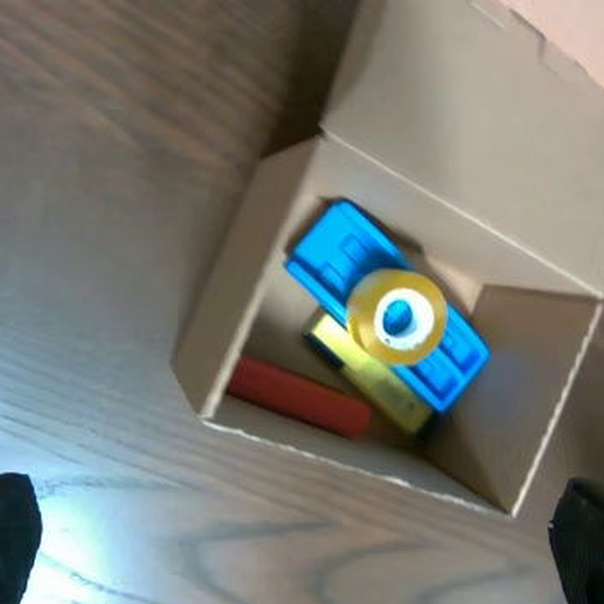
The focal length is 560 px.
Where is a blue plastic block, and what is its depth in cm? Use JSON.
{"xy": [343, 248], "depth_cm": 32.7}
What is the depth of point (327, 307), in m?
0.325
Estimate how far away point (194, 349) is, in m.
0.301
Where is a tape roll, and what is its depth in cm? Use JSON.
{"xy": [396, 300], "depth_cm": 32.1}
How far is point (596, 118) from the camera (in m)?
0.319
